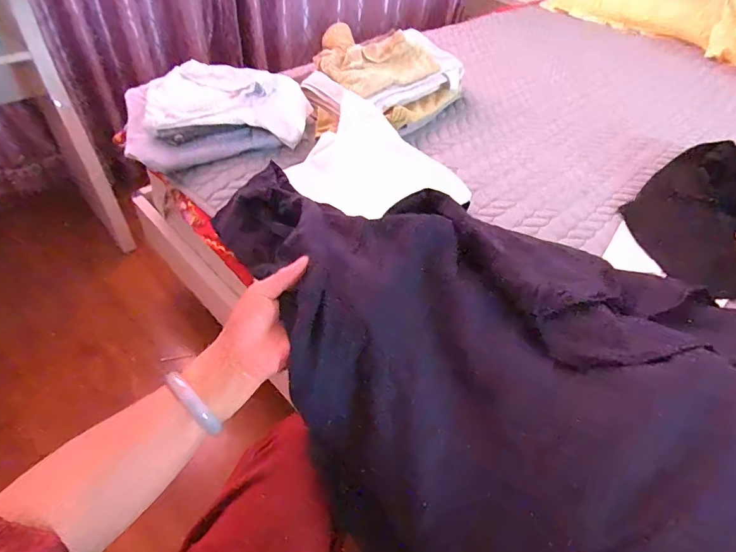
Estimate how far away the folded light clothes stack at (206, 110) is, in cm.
79.5
